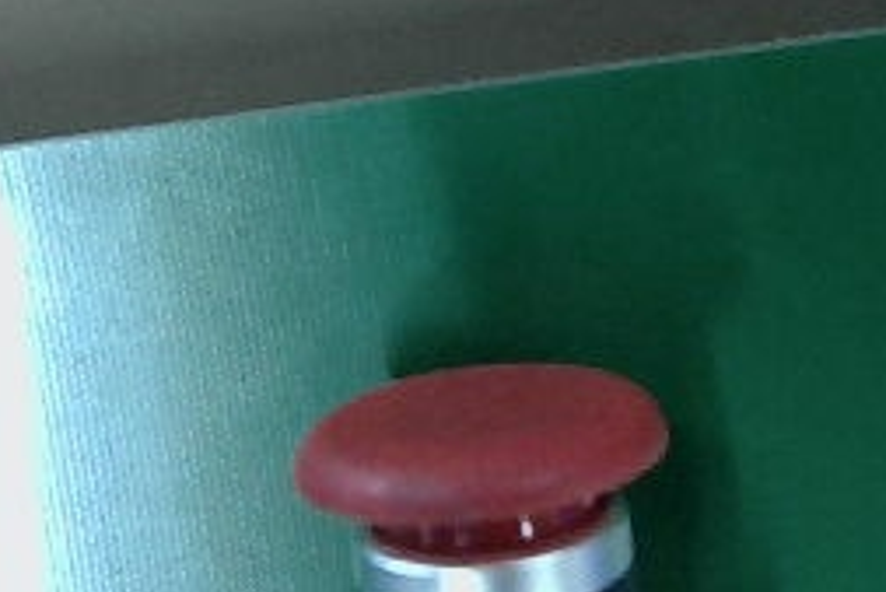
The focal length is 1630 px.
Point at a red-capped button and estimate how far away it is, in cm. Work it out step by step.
Location: (516, 439)
Edges: (302, 448), (663, 448)
Size in the image = 663 - 302 = 361 px
Real size ≈ 4.0 cm
Depth = focal length × real size / size in the image = 1630 × 4.0 / 361 = 18.1 cm
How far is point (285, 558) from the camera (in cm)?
19.2
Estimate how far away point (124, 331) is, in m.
0.19
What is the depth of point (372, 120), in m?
0.19
